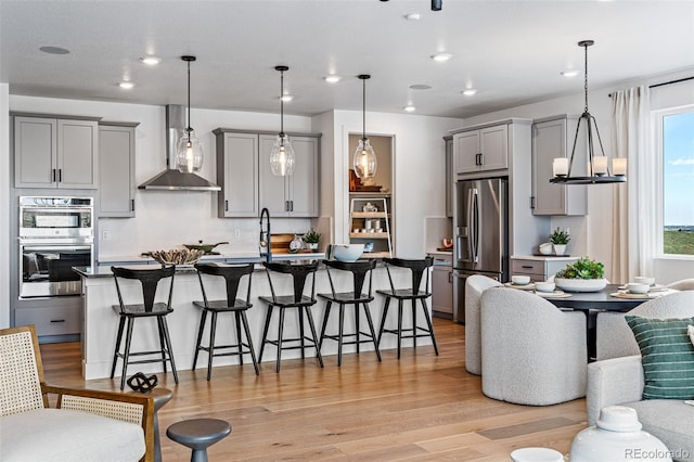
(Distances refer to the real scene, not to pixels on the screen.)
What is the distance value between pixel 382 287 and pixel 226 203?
8.56ft

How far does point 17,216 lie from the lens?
22.5 feet

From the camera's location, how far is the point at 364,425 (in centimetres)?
398

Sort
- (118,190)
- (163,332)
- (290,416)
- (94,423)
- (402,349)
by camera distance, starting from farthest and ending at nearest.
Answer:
(118,190)
(402,349)
(163,332)
(290,416)
(94,423)

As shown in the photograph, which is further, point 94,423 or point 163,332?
point 163,332

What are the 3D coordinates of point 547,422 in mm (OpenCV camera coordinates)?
(1205, 1153, 4016)

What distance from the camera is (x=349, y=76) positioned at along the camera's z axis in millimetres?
6496

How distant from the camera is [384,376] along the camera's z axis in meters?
5.27

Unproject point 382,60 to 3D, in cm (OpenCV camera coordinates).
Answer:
(31, -150, 585)

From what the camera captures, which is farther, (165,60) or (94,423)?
(165,60)

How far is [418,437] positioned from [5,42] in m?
4.29

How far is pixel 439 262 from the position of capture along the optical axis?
27.6 feet

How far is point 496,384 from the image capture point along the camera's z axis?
455cm

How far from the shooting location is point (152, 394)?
288 centimetres

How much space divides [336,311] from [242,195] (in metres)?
2.60

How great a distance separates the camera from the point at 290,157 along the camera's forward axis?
19.5 ft

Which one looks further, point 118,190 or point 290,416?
point 118,190

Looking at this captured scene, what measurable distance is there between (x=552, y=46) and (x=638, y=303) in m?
2.26

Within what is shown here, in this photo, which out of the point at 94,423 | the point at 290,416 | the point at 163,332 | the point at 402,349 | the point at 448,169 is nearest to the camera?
the point at 94,423

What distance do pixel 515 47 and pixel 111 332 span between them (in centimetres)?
399

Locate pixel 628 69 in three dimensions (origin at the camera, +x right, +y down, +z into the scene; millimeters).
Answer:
(2630, -1505, 6230)

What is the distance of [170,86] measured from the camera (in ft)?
22.5

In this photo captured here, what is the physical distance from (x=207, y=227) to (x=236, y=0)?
4444mm
